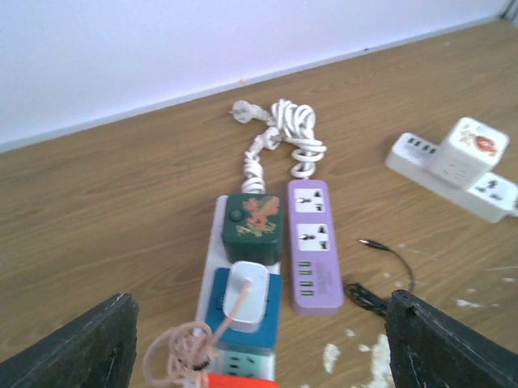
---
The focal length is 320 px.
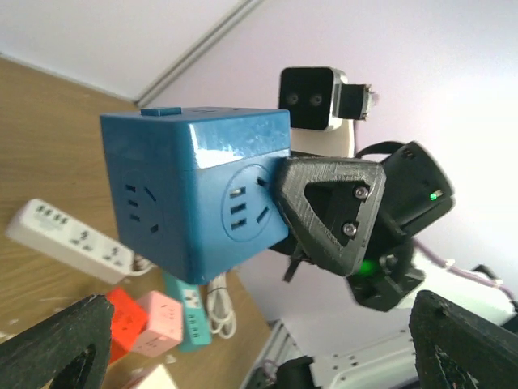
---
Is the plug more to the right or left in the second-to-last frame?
Right
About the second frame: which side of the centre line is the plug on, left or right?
Left
